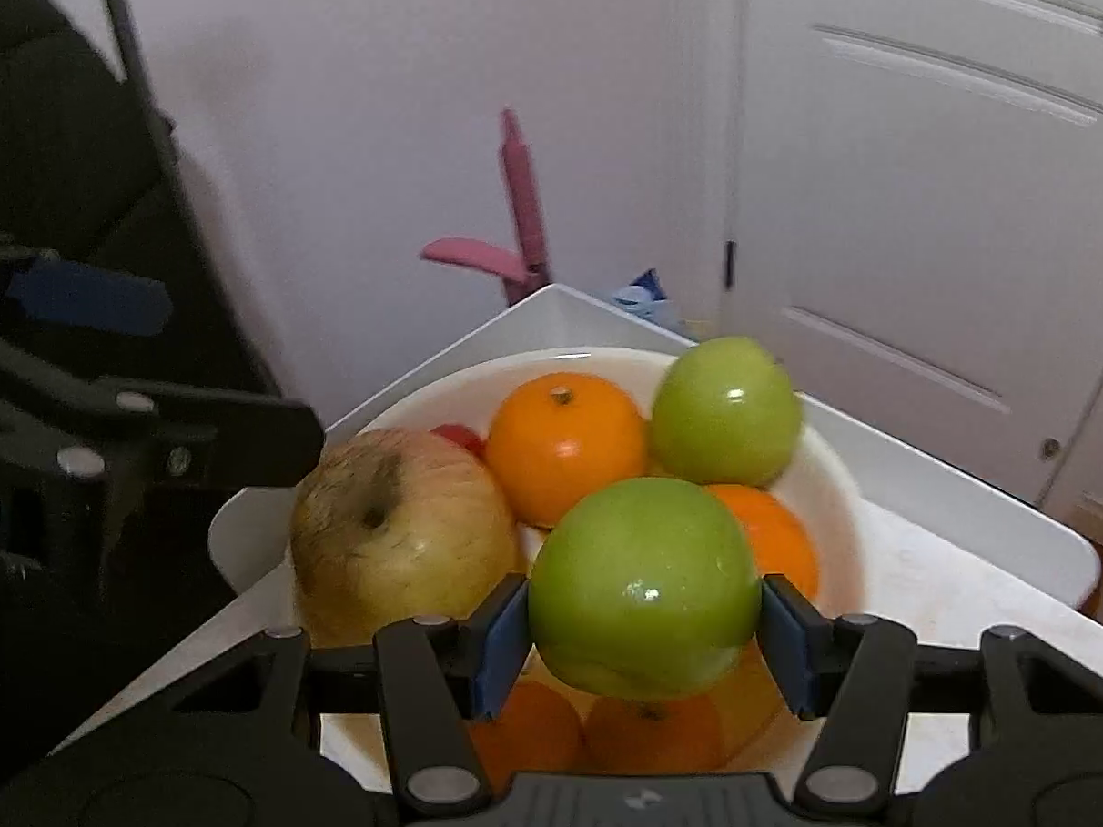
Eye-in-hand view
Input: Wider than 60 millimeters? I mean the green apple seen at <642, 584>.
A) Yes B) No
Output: B)
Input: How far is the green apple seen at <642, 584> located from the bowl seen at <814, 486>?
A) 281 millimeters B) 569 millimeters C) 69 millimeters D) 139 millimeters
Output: D)
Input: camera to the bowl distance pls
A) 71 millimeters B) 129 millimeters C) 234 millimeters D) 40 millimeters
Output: C)
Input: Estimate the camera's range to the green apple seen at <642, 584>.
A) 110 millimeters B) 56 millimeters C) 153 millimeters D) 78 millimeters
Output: A)
